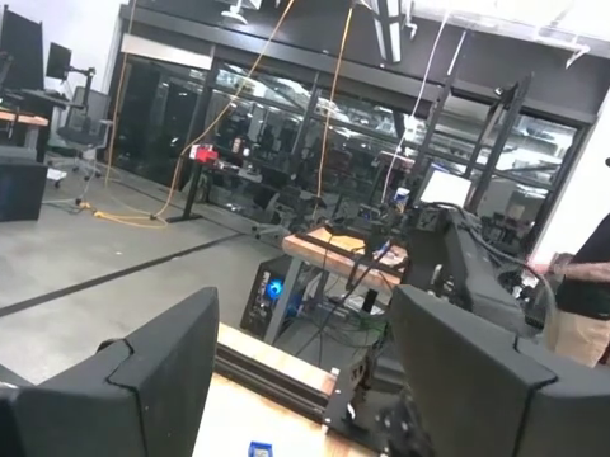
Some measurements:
How far from the camera would you say the spot at (381, 89) is?
About 4.60 m
Which is nearer in depth, the spot at (210, 67) or the spot at (73, 307)?
The spot at (73, 307)
Range to the spot at (115, 177)?
About 5.58 m
Depth to the spot at (178, 215), please.
About 5.40 m
